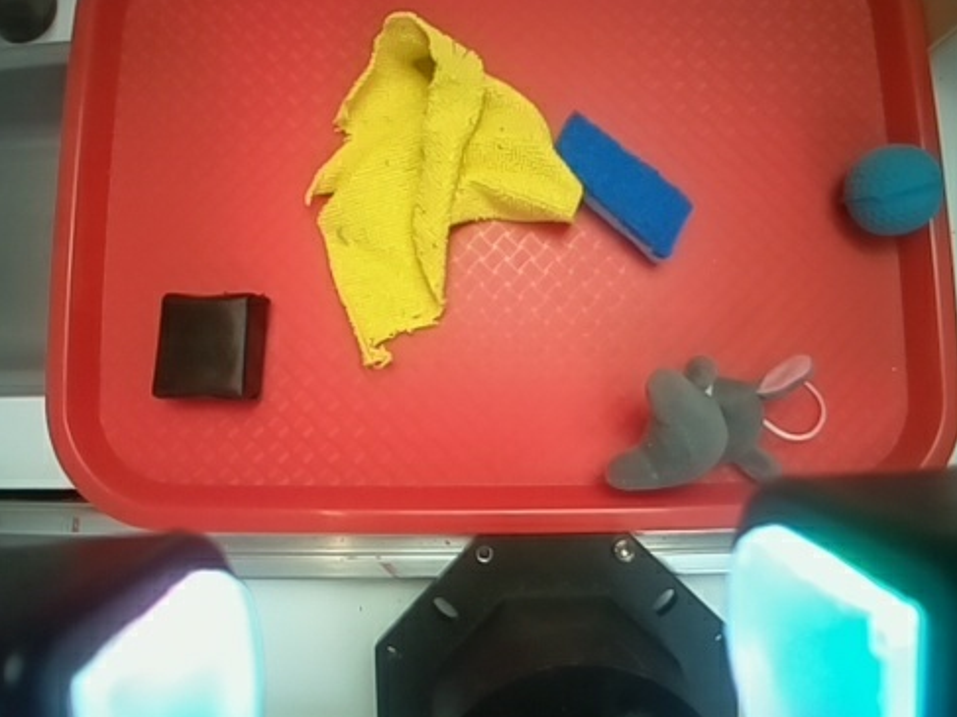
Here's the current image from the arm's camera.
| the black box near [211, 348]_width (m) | 0.044 |
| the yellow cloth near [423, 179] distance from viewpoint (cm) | 27.7 |
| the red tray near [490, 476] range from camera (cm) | 28.6 |
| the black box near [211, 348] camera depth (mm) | 267 |
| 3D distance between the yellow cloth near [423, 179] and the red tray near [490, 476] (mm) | 132 |
